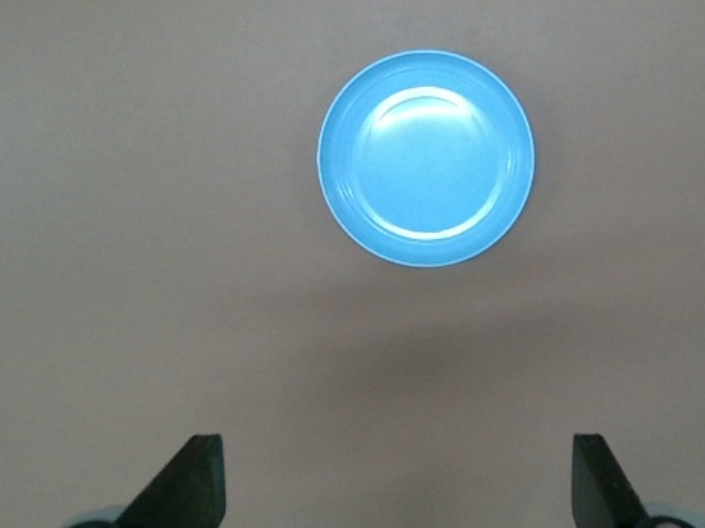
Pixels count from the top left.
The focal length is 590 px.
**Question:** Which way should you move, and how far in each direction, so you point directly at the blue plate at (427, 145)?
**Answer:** Correction is 0 millimeters right and 102 millimeters up.

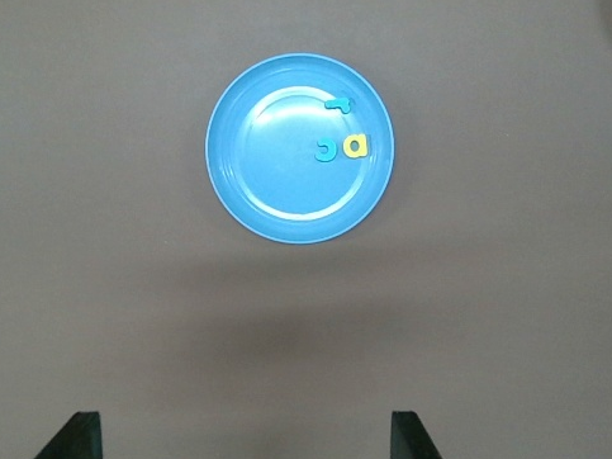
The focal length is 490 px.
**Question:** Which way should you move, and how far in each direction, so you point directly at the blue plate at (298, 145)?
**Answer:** Correction is 31 millimeters right and 128 millimeters up.

